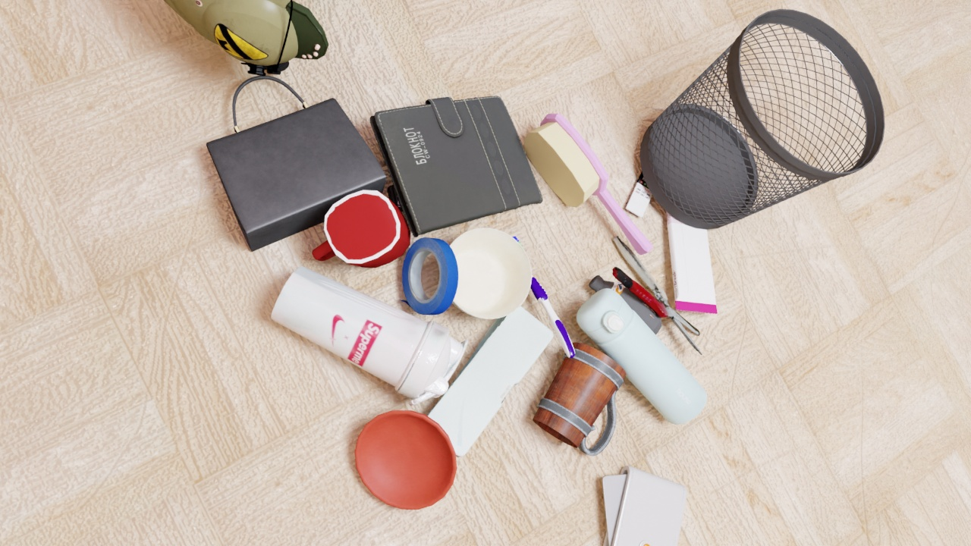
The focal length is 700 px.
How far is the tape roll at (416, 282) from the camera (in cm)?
84.4
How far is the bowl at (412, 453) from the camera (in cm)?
81.5
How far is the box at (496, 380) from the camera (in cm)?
87.0
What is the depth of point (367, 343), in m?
0.77
